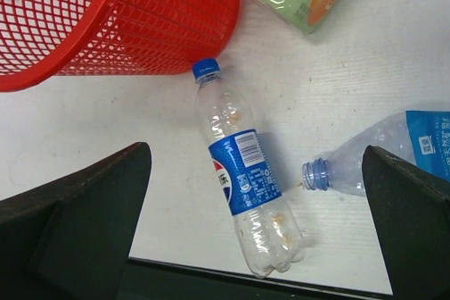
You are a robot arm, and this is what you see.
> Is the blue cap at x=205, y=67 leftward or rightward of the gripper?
Hmm, left.
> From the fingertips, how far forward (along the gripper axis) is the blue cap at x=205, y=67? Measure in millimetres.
Estimated 208 millimetres.
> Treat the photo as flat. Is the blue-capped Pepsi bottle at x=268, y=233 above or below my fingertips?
In the photo, the blue-capped Pepsi bottle at x=268, y=233 is below the fingertips.
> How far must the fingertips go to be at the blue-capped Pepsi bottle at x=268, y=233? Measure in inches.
I estimate 8.8 inches.
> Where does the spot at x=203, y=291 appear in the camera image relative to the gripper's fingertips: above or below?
The spot at x=203, y=291 appears below the gripper's fingertips in the camera image.
